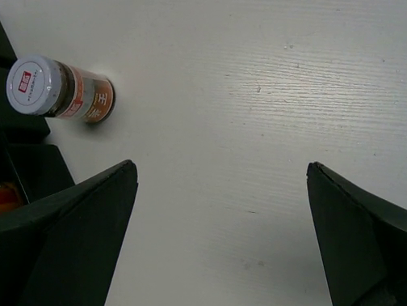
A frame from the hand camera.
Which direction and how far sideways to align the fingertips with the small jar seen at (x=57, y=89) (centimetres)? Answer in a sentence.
The lateral move that lines the hand up with the small jar seen at (x=57, y=89) is 17.1 cm left.
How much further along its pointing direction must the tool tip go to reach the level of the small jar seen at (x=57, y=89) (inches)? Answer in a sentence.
Only counting the approach direction, the small jar seen at (x=57, y=89) is forward of the fingertip plane by 5.8 in.
